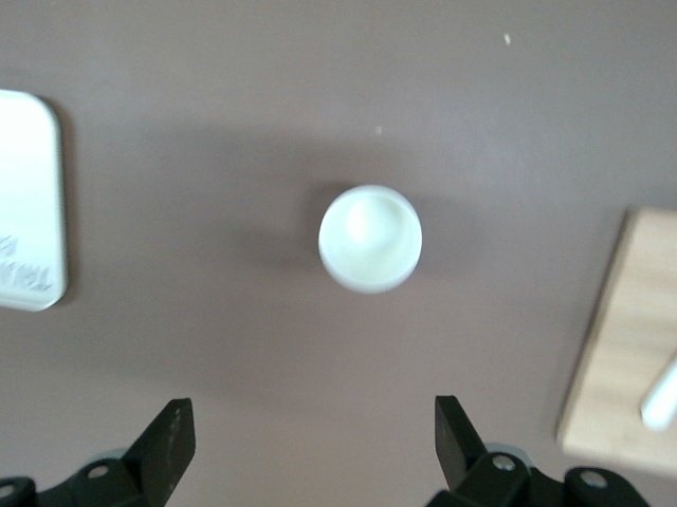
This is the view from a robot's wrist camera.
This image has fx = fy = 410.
Looking through the camera, the point at [639, 66] is about 12.9 inches away.
The depth of the point at [23, 228] exceeds that of the point at [374, 74] by 2.9 inches.
From where the picture was taken, the point at [508, 98] is about 13.6 inches away.
Measured from the camera, the point at [506, 289] is 15.0 inches away.
